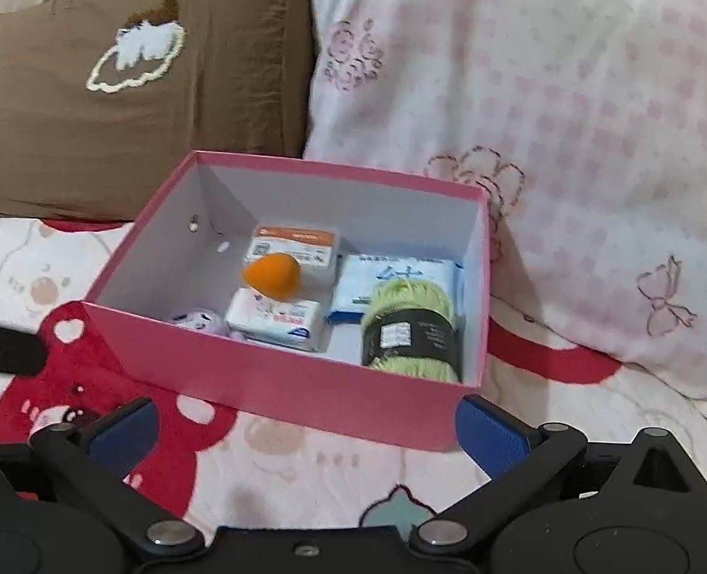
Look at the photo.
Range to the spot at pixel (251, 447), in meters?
0.336

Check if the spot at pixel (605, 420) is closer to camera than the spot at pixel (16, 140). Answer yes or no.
Yes

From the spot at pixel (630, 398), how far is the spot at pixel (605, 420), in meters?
0.039

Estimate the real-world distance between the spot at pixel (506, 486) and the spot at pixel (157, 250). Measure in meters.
0.380

